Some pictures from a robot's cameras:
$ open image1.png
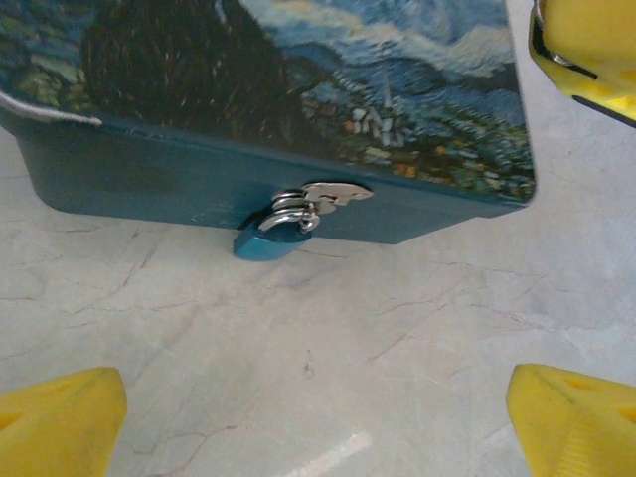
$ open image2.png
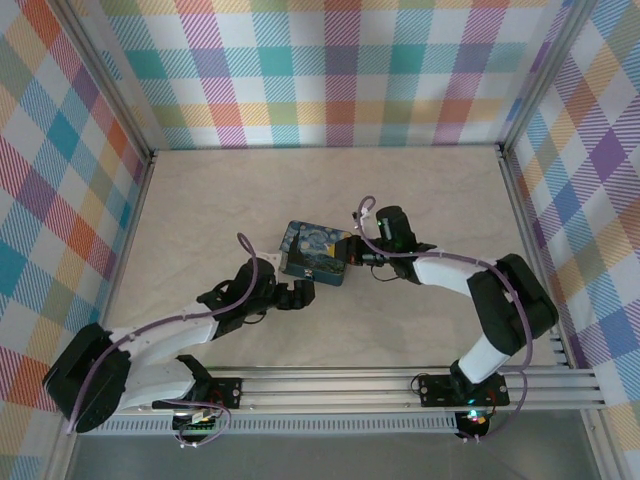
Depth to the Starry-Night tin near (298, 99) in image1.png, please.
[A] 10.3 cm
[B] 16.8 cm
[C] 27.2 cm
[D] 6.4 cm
[A]
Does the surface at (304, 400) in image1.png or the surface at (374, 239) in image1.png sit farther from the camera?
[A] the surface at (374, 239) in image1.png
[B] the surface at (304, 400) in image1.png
[A]
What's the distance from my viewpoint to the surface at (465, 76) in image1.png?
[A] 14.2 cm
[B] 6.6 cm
[A]
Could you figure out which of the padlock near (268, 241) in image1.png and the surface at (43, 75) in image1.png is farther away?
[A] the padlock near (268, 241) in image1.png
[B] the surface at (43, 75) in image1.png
[A]
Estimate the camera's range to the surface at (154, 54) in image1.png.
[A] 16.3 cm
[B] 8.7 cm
[B]
